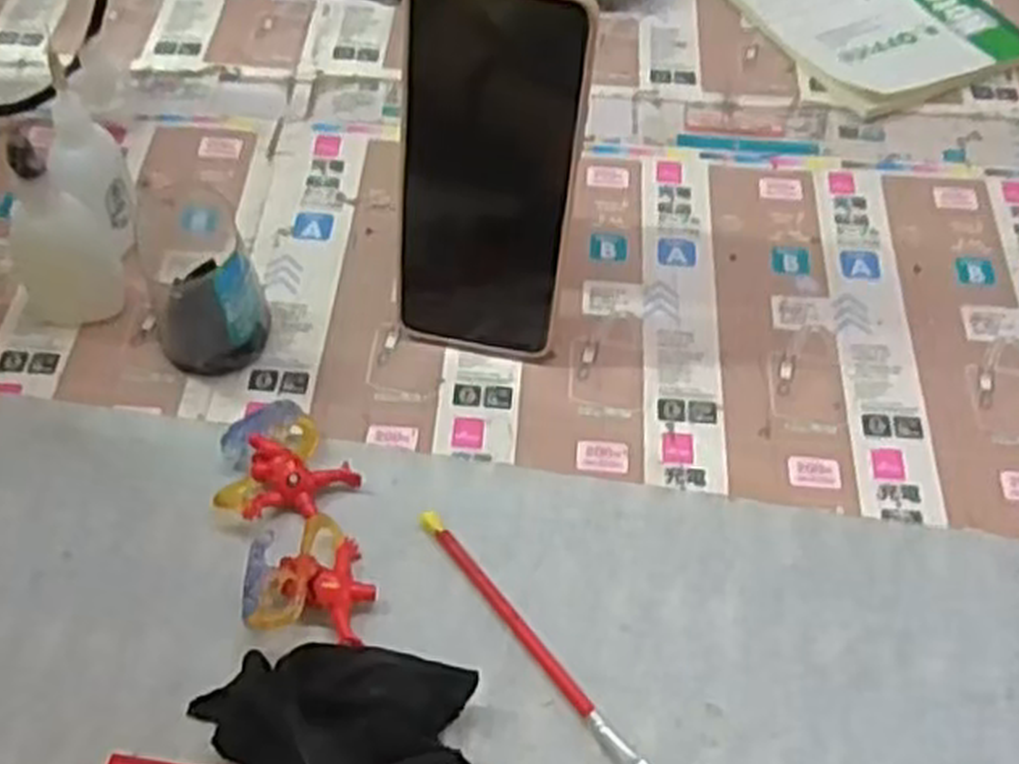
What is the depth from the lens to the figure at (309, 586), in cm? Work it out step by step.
Edges: (242, 591), (378, 591)
True size parallel to the image plane ~ 5.4 cm
Size in pixels = 378 - 242 = 136 px
Focal length ~ 1030 px
Depth = focal length * true size / size in pixels = 1030 * 5.4 / 136 = 40.9 cm
